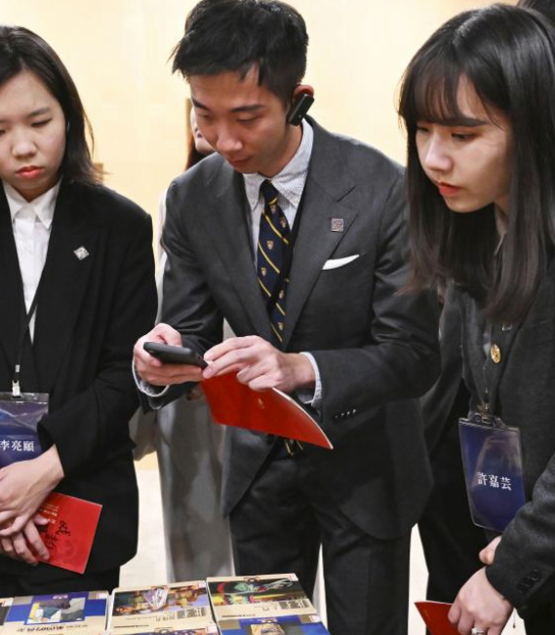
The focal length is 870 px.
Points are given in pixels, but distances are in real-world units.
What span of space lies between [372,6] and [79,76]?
1.87m

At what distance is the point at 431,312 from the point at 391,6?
14.1 ft

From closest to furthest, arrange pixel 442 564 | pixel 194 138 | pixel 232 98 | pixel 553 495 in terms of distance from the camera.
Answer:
pixel 553 495
pixel 232 98
pixel 442 564
pixel 194 138

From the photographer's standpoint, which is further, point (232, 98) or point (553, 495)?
point (232, 98)

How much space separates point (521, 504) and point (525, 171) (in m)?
0.51

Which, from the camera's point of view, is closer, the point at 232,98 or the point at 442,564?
the point at 232,98

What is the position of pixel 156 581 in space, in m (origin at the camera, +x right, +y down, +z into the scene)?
(-0.46, 1.01, 3.33)

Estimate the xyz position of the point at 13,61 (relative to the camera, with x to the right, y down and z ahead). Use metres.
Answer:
(-0.51, -0.50, 1.70)

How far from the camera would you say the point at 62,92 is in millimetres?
1788

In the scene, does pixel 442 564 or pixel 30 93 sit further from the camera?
pixel 442 564

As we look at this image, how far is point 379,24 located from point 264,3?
4.07m

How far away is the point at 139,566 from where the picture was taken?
11.5 ft

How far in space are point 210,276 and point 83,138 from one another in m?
0.41

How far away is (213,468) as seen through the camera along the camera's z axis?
2404 millimetres

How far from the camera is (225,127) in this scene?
164 cm

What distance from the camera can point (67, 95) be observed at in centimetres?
180

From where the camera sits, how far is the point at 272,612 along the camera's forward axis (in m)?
1.23

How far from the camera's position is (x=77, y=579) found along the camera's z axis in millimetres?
1762

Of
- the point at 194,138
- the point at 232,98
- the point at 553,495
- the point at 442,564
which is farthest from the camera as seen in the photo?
the point at 194,138

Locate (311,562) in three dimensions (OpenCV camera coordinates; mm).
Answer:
(76, 544, 1928)

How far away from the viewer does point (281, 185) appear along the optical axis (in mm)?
1745

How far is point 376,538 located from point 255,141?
2.69 ft

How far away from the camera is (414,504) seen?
1.80 metres
